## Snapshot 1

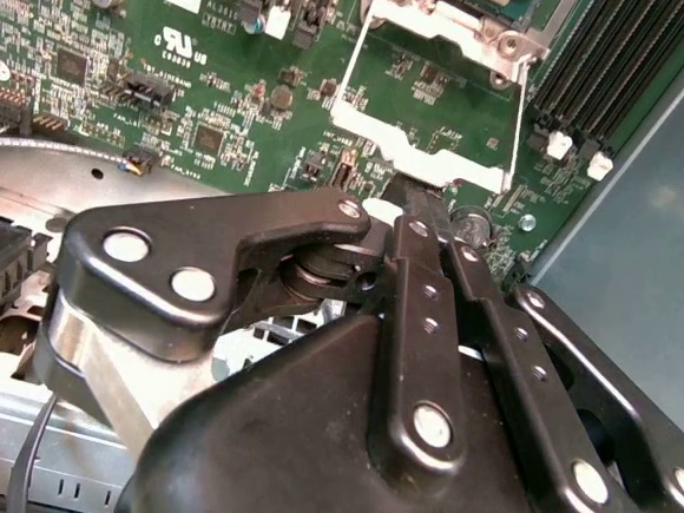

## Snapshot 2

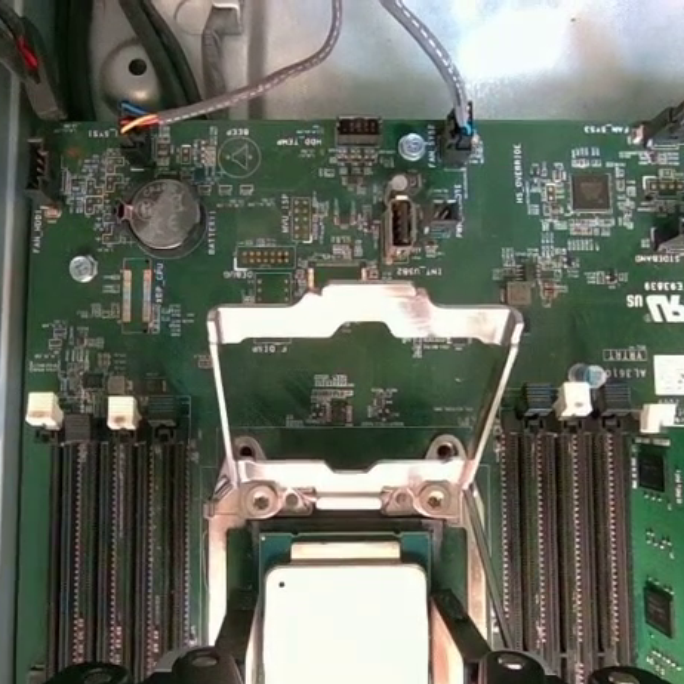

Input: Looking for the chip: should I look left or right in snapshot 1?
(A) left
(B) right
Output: (A) left
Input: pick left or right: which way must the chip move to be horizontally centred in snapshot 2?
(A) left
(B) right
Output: (A) left
